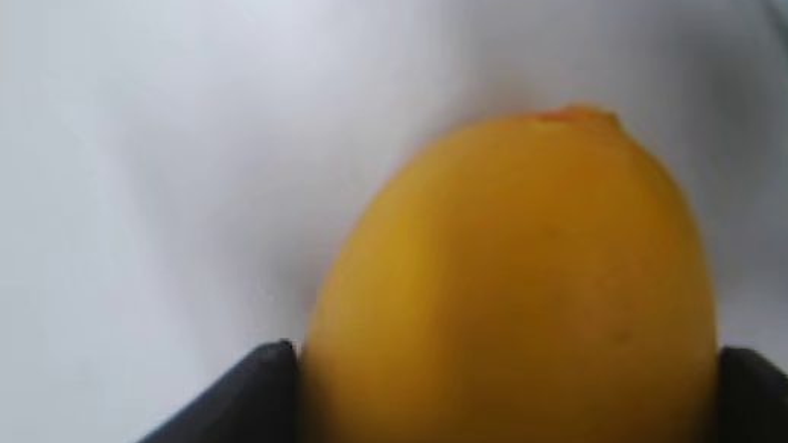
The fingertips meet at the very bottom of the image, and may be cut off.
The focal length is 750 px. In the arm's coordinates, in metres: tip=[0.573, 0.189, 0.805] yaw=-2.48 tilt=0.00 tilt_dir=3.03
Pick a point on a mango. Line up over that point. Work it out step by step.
Mango: at (510, 367)
Going straight down, the gripper lands at: (503, 422)
Error right in the picture ≈ 0.000 m
Error up in the picture ≈ 0.024 m
Picture right, in the arm's axes = (cos(yaw), sin(yaw)) = (cos(-2.48), sin(-2.48)) = (-0.789, -0.614)
Picture up, in the arm's axes = (-sin(yaw), cos(yaw)) = (0.614, -0.789)
Move = error right · picture right + error up · picture up = 0.000 · (-0.789, -0.614) + 0.024 · (0.614, -0.789) = (0.015, -0.019) m
New position = tip + move = (0.573, 0.189) + (0.015, -0.019) = (0.588, 0.170) m
Length of the move = √(0.015² + (-0.019)²) = 0.024 m
Lined up before the move (within 0.02 m)? 0.024 ≥ 0.02, so no
